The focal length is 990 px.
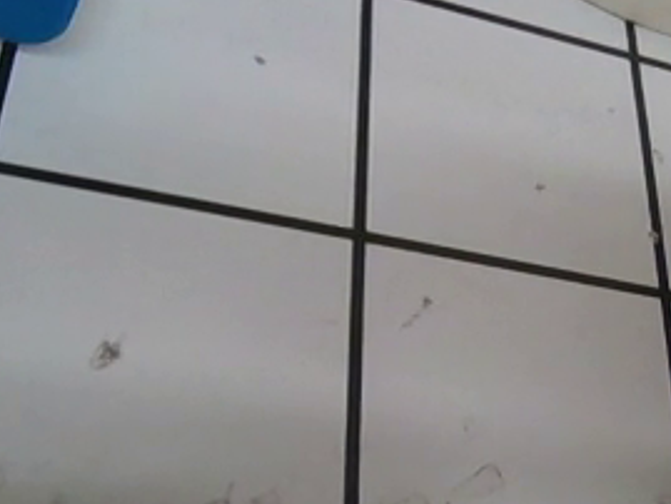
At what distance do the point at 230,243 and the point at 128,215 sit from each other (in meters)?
0.03

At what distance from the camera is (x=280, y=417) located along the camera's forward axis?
248 millimetres

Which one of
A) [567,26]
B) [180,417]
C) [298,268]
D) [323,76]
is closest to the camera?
[180,417]

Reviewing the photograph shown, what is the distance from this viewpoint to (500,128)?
1.055 ft

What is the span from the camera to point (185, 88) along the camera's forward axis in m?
0.30

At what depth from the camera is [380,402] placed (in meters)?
0.26

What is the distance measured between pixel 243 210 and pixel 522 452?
0.331 feet

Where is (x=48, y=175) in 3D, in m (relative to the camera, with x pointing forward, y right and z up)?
(0.270, -0.073, 0.019)

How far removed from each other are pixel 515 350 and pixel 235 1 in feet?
0.45

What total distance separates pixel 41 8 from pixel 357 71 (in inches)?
3.81

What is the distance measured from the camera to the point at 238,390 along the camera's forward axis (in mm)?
250

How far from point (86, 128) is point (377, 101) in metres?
0.09

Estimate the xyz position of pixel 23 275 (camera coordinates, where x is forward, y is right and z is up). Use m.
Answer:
(0.253, -0.075, -0.007)

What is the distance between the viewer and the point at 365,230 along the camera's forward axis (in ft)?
0.94

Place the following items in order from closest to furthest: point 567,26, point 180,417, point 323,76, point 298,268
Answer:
point 180,417 < point 298,268 < point 323,76 < point 567,26

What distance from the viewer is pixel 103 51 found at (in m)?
0.30

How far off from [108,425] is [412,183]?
4.60 inches

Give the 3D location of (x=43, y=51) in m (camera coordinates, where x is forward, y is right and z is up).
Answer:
(0.291, -0.079, 0.054)

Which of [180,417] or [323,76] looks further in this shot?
[323,76]

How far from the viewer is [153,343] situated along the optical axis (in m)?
0.25

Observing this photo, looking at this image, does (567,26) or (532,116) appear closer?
(532,116)

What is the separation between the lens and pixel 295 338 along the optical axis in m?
0.26

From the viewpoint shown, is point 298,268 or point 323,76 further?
point 323,76
